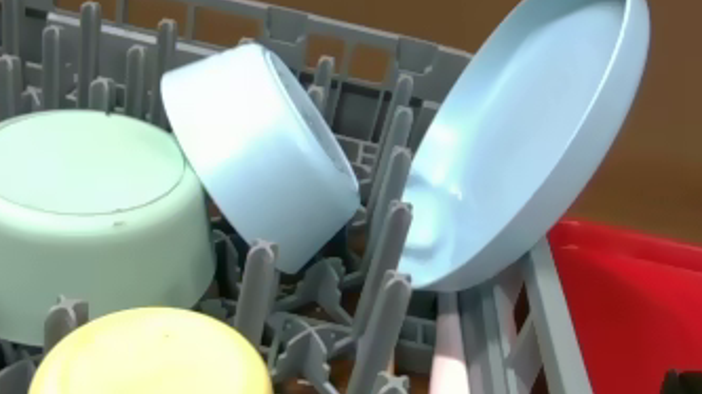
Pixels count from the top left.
* **spatial distance the surface at (163, 270) to the plate located at (532, 127) (cm):** 19.8
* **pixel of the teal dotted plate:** Not found.
* **the surface at (435, 190) camera range (cm):** 38.9
